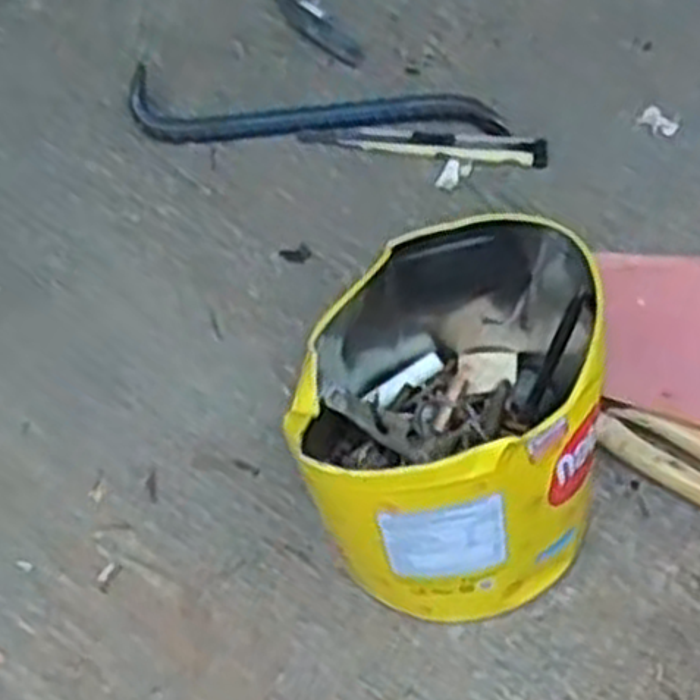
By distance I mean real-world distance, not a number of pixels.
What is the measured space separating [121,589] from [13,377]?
0.162 metres

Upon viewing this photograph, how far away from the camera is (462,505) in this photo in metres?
0.498

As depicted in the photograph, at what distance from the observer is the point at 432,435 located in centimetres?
60.1

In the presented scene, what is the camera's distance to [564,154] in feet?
2.527

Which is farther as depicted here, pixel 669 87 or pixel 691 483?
pixel 669 87

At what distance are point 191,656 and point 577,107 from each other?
465 millimetres

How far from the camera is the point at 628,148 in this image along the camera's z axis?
0.773 m

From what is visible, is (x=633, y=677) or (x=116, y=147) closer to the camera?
(x=633, y=677)

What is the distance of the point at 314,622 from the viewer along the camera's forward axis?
0.596m

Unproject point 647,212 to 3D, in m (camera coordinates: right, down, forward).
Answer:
(0.198, -0.091, 0.736)

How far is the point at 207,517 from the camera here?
63.5 centimetres

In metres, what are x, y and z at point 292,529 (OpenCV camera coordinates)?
(-0.033, 0.102, 0.630)

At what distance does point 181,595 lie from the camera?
60.9 centimetres

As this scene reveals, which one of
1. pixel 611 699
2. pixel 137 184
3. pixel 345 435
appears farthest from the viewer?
pixel 137 184

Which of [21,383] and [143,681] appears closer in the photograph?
[143,681]

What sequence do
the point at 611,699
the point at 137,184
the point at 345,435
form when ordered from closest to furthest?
the point at 611,699, the point at 345,435, the point at 137,184

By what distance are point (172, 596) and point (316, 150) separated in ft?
1.089

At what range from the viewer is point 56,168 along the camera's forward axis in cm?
79.7

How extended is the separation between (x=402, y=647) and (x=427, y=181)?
33.0cm

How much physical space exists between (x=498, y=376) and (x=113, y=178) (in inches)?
12.73

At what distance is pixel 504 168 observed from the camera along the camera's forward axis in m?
0.764

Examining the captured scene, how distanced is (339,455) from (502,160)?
0.863 feet

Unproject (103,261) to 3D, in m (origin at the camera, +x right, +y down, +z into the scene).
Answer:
(-0.161, -0.057, 0.742)
